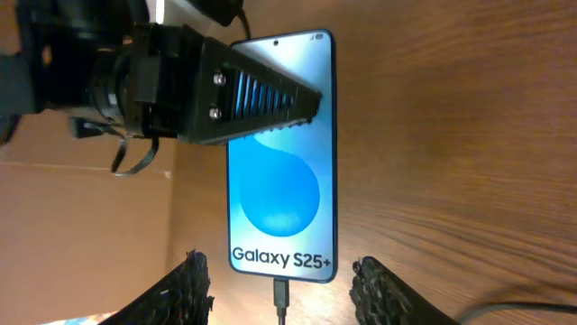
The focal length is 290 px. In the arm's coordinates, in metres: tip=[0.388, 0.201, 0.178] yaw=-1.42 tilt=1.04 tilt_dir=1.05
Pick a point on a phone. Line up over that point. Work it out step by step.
Phone: at (281, 161)
Where the gripper would land: (500, 233)
Error right in the picture ≈ -0.078 m
Error up in the picture ≈ 0.049 m
Picture right, in the arm's axes = (cos(yaw), sin(yaw)) = (cos(-1.42), sin(-1.42)) = (0.150, -0.989)
Picture up, in the arm's axes = (-sin(yaw), cos(yaw)) = (0.989, 0.150)
Move = error right × picture right + error up × picture up = -0.078 × (0.150, -0.989) + 0.049 × (0.989, 0.150) = (0.037, 0.084) m
Goal = tip + move = (0.388, 0.201) + (0.037, 0.084) = (0.425, 0.285) m
Distance to move = √(0.037² + 0.084²) = 0.092 m
Already lined up (within 0.02 m)? 0.092 ≥ 0.02, so no
